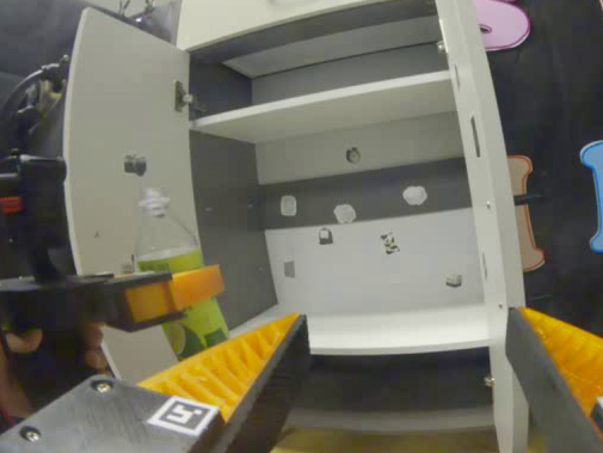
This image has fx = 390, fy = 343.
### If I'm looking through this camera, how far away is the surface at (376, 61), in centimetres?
Its depth is about 75 centimetres.

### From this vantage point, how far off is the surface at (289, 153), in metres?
It's about 0.86 metres away.

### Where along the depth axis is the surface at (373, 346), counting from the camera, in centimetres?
About 60 centimetres.

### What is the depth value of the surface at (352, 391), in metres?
Close to 0.83 metres.

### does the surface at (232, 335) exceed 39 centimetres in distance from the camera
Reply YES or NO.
YES

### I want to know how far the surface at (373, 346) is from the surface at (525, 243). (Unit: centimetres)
It comes to 47 centimetres.

